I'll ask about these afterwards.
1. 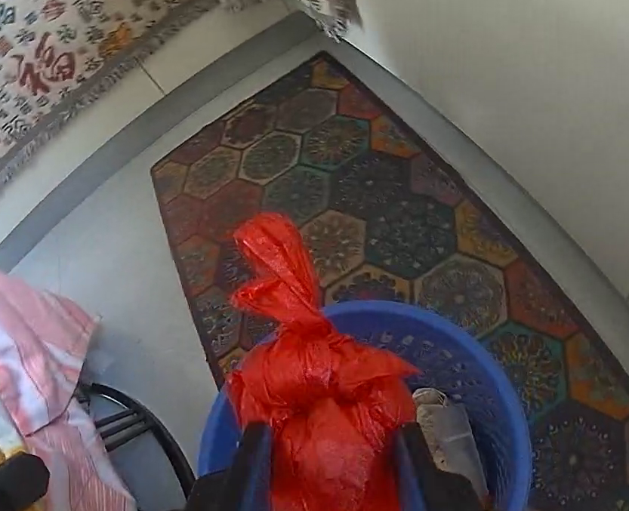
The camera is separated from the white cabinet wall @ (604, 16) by 22.1cm.
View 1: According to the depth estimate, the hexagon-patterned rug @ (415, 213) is 63.3cm from the camera.
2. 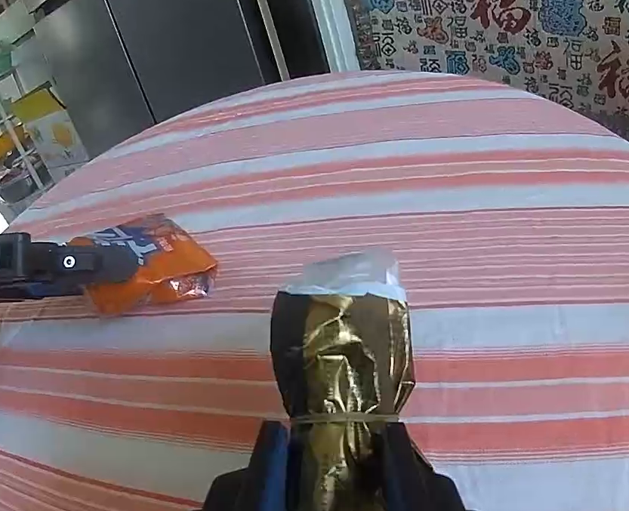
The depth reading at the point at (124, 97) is 113.8cm.
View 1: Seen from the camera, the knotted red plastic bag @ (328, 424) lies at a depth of 11.1cm.
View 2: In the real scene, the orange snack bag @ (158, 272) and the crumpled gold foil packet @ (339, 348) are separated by 12.1cm, point to point.
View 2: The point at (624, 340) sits 16.6cm from the camera.
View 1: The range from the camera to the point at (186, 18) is 79.1cm.
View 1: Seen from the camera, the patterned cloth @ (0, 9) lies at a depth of 58.3cm.
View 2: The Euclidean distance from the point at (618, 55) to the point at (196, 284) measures 79.5cm.
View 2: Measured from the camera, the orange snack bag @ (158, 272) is 20.1cm away.
